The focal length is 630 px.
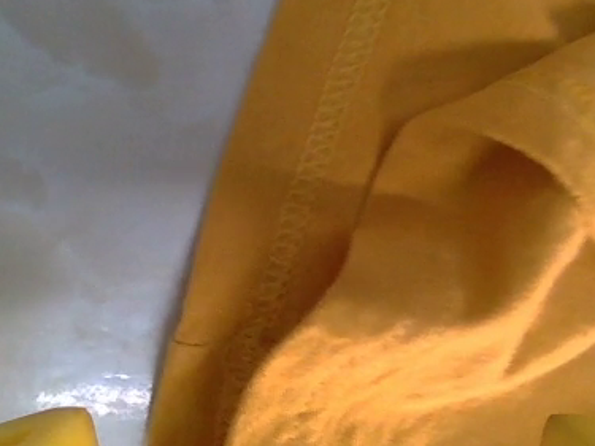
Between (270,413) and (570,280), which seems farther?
(570,280)

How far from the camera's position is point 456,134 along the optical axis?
12.7 centimetres

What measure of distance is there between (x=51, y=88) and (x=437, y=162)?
0.076m

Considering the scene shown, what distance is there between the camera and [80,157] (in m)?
0.114

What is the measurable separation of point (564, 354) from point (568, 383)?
0.57 inches

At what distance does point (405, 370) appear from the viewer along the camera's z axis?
0.128 m

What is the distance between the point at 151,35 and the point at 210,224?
0.037 metres

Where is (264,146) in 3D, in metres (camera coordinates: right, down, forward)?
(-0.006, -0.015, 0.122)

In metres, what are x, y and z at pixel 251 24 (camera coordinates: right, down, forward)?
(-0.009, -0.037, 0.117)

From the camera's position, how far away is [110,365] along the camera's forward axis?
12.5cm

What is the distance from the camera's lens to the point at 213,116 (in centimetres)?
11.9

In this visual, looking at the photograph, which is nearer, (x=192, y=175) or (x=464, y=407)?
(x=192, y=175)

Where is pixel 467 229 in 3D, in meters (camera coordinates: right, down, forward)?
(0.036, 0.001, 0.131)

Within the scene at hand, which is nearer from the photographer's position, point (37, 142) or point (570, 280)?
point (37, 142)

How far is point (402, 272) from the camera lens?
125mm

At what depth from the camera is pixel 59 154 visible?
112mm

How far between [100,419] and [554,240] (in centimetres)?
10.0

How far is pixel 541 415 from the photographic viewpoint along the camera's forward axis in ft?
0.525

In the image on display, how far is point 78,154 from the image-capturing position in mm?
113

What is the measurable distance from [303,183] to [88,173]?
41 millimetres
